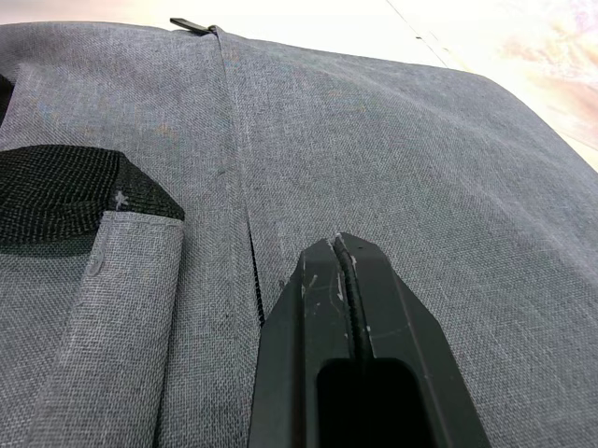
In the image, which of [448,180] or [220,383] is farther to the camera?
[448,180]

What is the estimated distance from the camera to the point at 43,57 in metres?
0.13

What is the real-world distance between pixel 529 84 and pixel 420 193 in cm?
24.0

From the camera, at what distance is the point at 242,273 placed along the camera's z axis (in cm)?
9.6

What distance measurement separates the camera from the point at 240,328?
8.7 cm

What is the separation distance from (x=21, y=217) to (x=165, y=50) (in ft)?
0.30

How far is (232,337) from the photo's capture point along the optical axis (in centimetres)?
8.5

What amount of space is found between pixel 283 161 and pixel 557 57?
0.973 ft

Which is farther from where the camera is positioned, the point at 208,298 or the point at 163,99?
the point at 163,99

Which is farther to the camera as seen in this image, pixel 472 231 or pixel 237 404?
pixel 472 231

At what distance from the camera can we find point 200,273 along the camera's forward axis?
9.5cm

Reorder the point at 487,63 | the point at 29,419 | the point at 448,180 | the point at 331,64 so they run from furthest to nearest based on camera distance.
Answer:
the point at 487,63
the point at 331,64
the point at 448,180
the point at 29,419

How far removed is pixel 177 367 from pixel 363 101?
4.48 inches

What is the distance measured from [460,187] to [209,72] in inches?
4.02

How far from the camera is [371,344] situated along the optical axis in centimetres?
5.9

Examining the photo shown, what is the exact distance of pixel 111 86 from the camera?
13.4cm

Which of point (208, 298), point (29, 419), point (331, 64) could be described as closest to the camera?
point (29, 419)

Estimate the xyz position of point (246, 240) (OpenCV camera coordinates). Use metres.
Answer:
(-0.015, 0.005, 0.103)

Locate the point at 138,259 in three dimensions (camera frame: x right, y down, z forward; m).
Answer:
(-0.037, 0.009, 0.085)

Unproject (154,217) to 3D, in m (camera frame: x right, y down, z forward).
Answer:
(-0.037, -0.001, 0.092)

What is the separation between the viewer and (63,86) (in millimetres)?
129

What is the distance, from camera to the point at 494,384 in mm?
83

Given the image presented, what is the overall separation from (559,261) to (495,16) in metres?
0.30
